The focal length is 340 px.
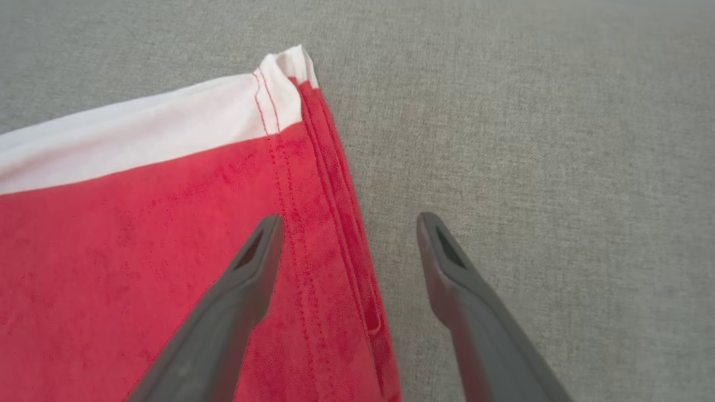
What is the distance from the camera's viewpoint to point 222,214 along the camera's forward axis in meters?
0.130

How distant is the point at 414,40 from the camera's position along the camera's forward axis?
0.153m

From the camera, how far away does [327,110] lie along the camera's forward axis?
14.4 cm

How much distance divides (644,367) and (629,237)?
45mm

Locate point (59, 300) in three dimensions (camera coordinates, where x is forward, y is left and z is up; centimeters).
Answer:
(12.1, 11.1, -3.7)

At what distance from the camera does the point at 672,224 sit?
4.67 inches

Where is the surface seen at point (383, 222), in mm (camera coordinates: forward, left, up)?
(129, -10, -8)

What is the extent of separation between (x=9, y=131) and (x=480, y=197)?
0.223 metres

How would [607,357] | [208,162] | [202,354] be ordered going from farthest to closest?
[208,162] → [607,357] → [202,354]

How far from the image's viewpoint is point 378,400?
11.0cm

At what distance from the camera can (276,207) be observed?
0.129 m

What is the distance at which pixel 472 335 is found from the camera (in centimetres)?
6.7

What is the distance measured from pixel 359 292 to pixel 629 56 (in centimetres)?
15.3

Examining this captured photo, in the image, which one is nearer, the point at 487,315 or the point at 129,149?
the point at 487,315

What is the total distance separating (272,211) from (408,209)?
52 millimetres

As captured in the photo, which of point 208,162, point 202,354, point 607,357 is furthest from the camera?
point 208,162

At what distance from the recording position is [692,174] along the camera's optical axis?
123 mm

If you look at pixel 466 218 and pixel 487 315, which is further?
pixel 466 218

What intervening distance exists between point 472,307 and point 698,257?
0.107 meters

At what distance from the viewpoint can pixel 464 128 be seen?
0.451 ft

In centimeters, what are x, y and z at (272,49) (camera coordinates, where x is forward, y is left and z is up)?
(15.9, 4.0, 7.1)

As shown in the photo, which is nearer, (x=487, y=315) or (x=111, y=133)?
(x=487, y=315)
